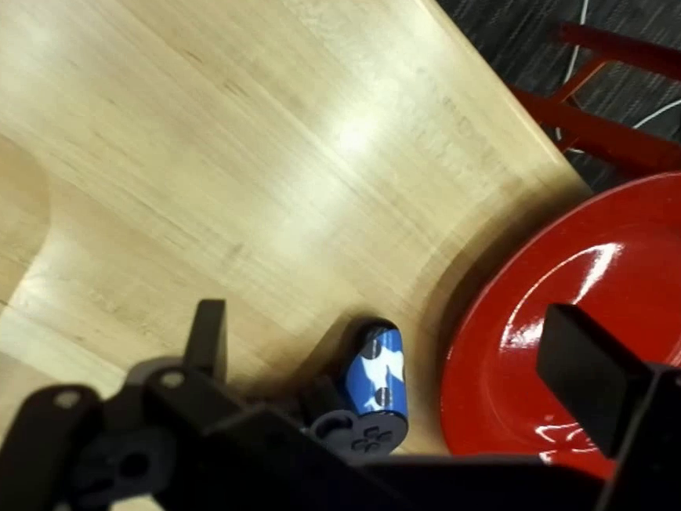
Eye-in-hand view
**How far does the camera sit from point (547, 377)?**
around 163 mm

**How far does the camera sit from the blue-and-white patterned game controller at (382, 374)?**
around 324 mm

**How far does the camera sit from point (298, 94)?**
around 287 mm

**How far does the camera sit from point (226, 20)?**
around 262 mm

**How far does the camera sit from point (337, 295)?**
around 345 mm

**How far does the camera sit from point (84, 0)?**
around 241 mm

